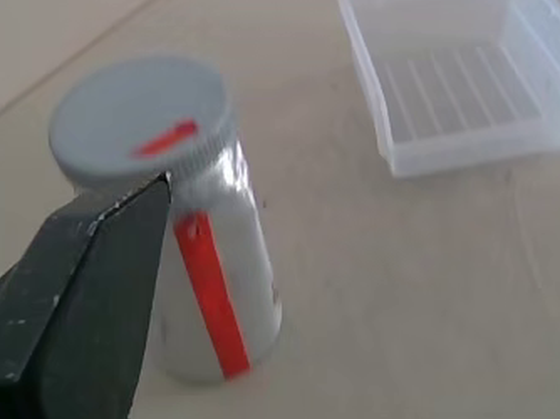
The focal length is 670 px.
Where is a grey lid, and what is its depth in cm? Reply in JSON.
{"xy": [150, 116], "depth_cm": 17.5}
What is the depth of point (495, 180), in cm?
29.1
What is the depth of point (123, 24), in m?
0.41
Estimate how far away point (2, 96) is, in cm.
36.6
